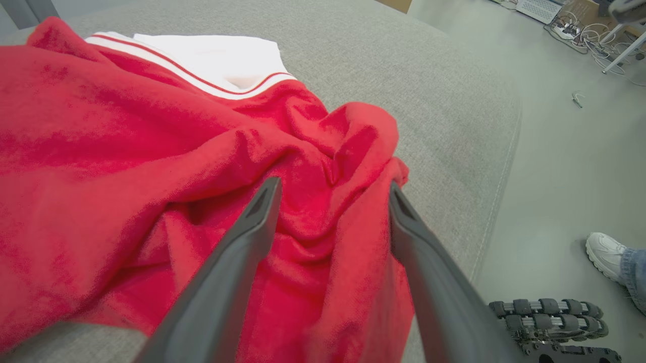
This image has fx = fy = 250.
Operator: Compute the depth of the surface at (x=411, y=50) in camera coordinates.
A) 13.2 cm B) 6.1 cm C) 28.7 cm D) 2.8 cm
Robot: C) 28.7 cm
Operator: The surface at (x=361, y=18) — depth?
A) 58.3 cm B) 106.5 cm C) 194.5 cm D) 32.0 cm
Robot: D) 32.0 cm
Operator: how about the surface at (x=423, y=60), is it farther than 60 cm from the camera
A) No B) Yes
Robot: A) No
